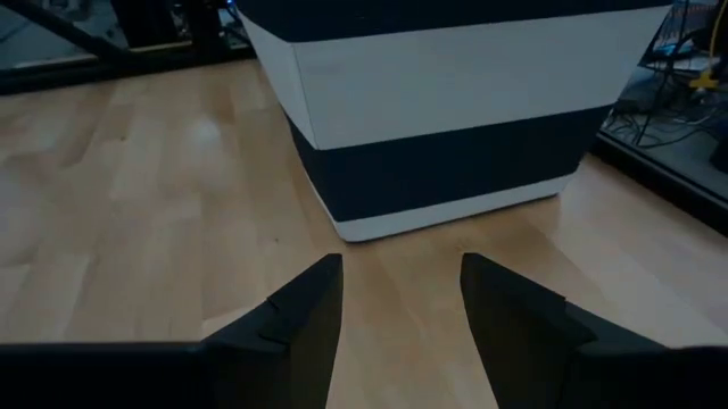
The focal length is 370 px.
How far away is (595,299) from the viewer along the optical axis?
247 millimetres

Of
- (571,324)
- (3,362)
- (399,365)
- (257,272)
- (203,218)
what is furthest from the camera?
(203,218)

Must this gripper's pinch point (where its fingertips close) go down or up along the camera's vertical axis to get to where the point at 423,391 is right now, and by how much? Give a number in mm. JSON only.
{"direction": "down", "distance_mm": 86}

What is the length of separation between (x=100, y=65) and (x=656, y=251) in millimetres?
838

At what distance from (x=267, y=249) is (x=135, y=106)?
0.415 metres

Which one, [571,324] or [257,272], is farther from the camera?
[257,272]

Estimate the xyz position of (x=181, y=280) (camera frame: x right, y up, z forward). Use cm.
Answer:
(-14.0, -5.6, 27.8)

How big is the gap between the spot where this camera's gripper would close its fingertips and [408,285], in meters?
0.159

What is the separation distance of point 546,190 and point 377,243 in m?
0.156

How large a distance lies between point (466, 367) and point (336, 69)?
184 millimetres

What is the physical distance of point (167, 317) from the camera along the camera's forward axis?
252 mm

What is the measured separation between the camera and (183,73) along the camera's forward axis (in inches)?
26.27

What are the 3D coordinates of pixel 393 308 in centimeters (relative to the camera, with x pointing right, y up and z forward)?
(1.8, -6.9, 25.0)

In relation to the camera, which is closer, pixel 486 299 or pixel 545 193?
pixel 486 299

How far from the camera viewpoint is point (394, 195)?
271 millimetres

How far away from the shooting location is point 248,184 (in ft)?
1.224

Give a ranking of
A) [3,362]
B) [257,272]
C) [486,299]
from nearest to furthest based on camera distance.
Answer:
[3,362]
[486,299]
[257,272]

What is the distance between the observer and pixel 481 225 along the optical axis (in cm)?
31.0

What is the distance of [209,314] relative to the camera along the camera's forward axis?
0.831ft

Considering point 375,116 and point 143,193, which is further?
point 143,193

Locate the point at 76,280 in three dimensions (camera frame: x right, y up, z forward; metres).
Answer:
(-0.225, -0.057, 0.283)

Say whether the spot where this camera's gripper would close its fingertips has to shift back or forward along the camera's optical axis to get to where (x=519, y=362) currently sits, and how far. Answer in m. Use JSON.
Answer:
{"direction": "back", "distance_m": 0.036}

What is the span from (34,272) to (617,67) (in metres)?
0.459

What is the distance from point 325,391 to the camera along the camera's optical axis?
0.279 feet

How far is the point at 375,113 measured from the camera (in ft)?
0.720

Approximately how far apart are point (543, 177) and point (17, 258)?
1.451 feet

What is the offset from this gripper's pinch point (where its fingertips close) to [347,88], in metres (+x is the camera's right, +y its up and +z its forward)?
(-0.021, 0.084, 0.095)
